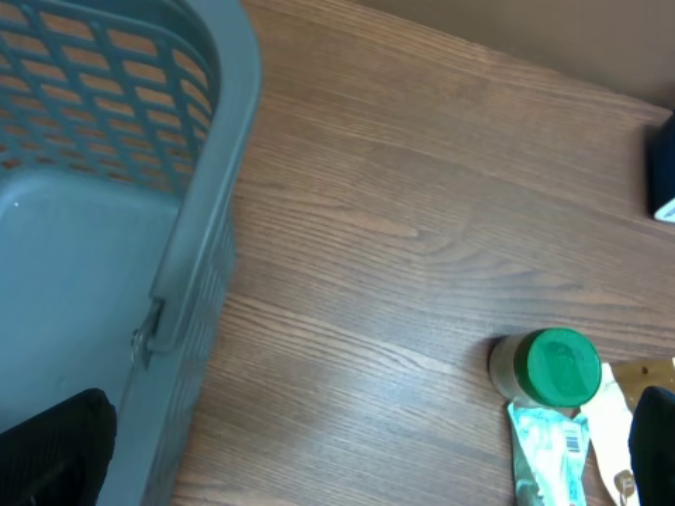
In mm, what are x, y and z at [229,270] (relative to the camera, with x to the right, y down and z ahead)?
(-98, 16, 424)

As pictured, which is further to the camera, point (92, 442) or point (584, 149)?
point (584, 149)

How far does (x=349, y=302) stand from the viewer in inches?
17.94

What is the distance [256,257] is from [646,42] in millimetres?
474

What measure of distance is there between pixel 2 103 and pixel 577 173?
542 mm

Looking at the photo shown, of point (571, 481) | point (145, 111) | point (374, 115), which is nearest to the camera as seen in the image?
point (145, 111)

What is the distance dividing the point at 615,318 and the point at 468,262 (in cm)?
16.7

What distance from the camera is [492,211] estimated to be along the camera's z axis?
49.1 cm

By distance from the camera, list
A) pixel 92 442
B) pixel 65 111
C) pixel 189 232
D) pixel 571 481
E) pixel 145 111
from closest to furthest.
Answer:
pixel 92 442 < pixel 189 232 < pixel 145 111 < pixel 65 111 < pixel 571 481

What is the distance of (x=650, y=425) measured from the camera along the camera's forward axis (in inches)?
3.44

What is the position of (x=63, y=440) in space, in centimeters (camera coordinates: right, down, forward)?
(-4.6, 3.2, 7.9)

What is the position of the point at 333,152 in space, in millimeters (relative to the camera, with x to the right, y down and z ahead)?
(-3, -109, 496)

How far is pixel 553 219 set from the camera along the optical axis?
0.493 meters

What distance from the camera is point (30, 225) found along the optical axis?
425 millimetres

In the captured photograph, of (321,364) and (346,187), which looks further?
(346,187)

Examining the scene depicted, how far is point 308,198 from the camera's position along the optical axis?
0.481 m

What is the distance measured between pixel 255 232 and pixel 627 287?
0.402 m

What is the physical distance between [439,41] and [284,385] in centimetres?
43.1

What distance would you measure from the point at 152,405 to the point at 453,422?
332 millimetres

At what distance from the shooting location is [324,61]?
52.5 centimetres

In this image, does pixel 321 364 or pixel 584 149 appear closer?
pixel 321 364

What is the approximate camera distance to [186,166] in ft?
1.207

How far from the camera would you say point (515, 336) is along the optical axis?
1.382 feet
